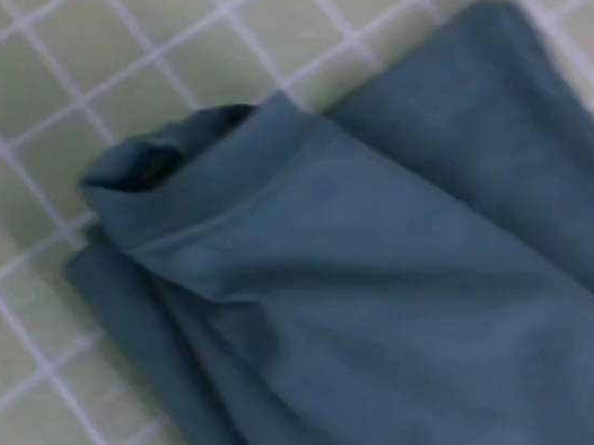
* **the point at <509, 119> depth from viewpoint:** 440 millimetres
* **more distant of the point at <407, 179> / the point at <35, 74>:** the point at <35, 74>
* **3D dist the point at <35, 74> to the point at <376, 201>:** 177 millimetres
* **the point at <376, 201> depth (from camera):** 365 millimetres
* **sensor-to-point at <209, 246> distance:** 358 millimetres
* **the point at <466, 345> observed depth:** 361 millimetres
